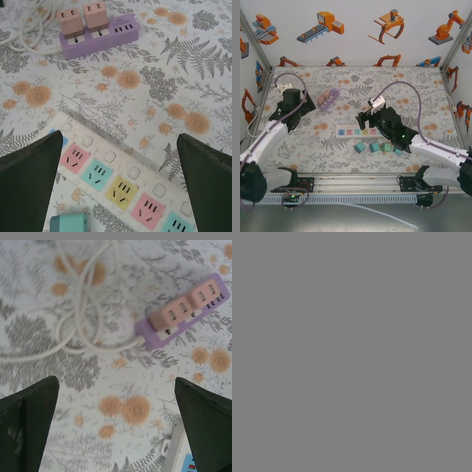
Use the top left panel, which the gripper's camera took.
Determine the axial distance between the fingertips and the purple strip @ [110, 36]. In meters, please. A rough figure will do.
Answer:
0.29 meters more.
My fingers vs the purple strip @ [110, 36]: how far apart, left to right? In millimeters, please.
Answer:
About 22 millimeters to the left, I think.
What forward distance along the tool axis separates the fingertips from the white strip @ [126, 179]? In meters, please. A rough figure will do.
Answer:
That'd be 0.03 meters.
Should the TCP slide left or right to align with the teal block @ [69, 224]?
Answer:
Left, that's it.
